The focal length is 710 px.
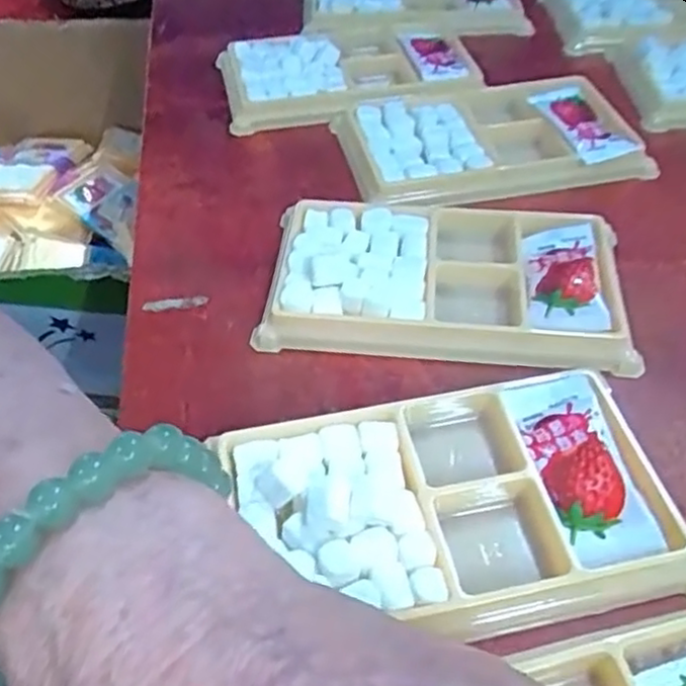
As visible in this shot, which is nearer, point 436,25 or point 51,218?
point 436,25

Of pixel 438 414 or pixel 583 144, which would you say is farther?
pixel 583 144

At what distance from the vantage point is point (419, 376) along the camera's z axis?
0.846 feet

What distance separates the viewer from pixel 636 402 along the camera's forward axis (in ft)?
0.81

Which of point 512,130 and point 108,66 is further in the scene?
point 108,66

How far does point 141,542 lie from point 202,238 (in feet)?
0.61

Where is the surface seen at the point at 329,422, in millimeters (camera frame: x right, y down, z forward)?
(-4, 25, 225)

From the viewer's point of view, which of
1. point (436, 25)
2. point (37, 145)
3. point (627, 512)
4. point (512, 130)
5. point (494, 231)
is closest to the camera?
point (627, 512)

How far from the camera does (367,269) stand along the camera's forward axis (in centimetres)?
27.5

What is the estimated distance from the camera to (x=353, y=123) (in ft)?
1.14

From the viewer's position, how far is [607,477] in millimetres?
211

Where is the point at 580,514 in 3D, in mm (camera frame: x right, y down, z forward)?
(70, 50, 208)

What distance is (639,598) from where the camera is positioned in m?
0.20

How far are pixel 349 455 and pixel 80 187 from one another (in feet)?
1.89

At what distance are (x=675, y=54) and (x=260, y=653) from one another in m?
0.39

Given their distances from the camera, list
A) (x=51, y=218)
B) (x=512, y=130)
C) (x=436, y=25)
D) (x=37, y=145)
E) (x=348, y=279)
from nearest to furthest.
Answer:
(x=348, y=279), (x=512, y=130), (x=436, y=25), (x=51, y=218), (x=37, y=145)

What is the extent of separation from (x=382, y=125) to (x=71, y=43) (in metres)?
0.53

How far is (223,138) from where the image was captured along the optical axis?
0.36 m

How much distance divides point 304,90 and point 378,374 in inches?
7.11

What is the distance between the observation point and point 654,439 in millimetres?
235

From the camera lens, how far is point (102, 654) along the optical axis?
0.12 meters

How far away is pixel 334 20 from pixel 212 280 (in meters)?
0.22

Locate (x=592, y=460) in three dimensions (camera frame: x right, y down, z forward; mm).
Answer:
(75, 35, 213)
